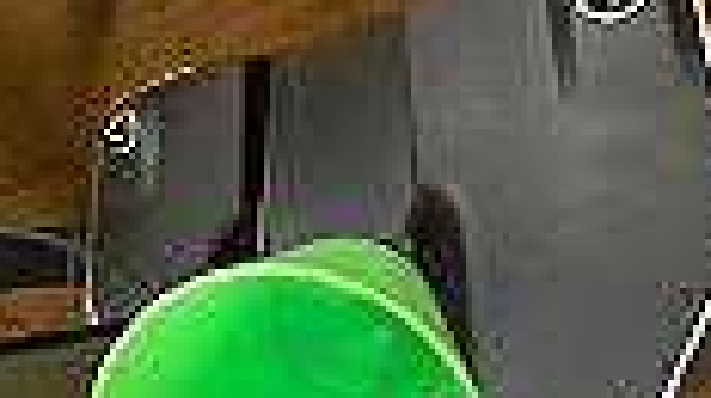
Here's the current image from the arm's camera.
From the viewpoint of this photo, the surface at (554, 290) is 39.4 cm away.
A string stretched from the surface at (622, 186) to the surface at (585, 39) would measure 11.8 cm.
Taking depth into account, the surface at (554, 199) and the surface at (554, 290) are 6.8 cm apart.
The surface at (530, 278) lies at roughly 40.4 cm from the camera.
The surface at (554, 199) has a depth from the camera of 40.6 cm.
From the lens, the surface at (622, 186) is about 38.5 cm away.
